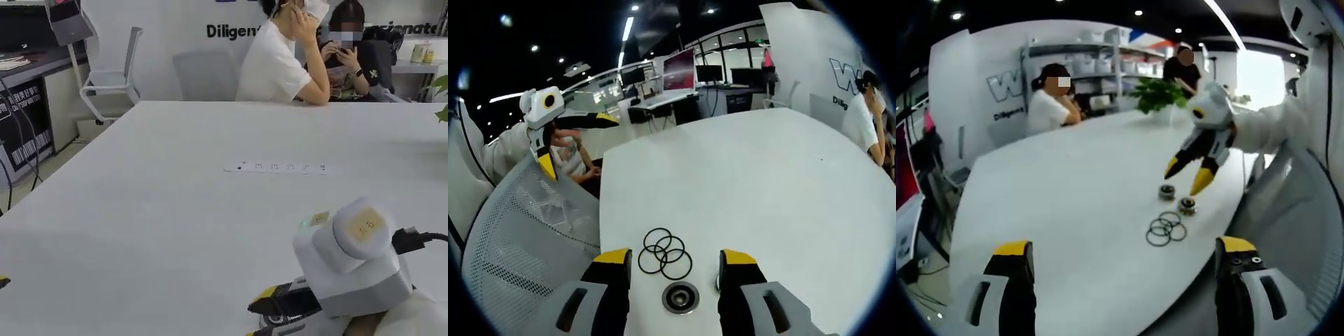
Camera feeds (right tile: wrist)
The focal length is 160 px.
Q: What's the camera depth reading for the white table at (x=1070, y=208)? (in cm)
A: 35.2 cm
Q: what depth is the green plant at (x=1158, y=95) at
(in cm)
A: 84.8 cm
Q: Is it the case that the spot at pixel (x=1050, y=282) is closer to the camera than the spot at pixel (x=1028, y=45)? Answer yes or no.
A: Yes
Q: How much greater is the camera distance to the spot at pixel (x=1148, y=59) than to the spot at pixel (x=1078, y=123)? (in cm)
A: 181.5 cm
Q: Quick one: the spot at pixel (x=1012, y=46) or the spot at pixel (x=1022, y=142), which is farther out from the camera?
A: The spot at pixel (x=1012, y=46)
